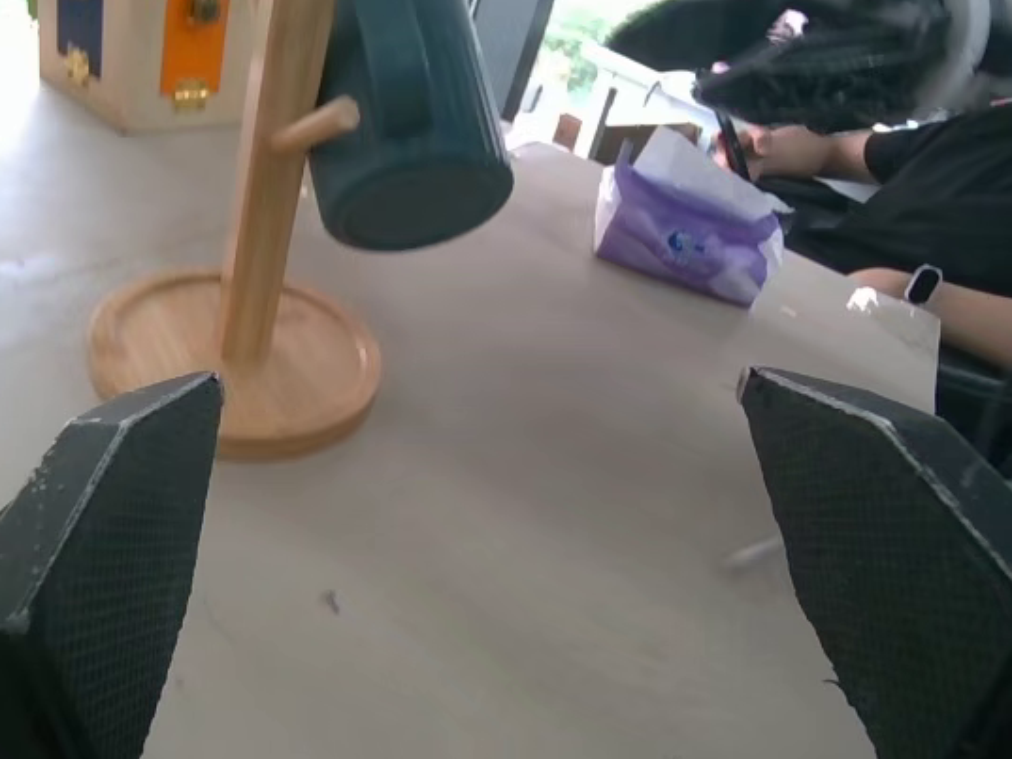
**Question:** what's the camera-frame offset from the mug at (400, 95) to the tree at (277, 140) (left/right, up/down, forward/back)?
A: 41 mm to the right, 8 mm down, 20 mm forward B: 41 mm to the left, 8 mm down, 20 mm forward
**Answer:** B

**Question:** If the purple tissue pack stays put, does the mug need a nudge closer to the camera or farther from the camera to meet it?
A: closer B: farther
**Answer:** B

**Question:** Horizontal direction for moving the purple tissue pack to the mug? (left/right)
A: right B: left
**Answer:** B

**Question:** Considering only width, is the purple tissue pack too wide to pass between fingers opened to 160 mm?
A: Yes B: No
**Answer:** B

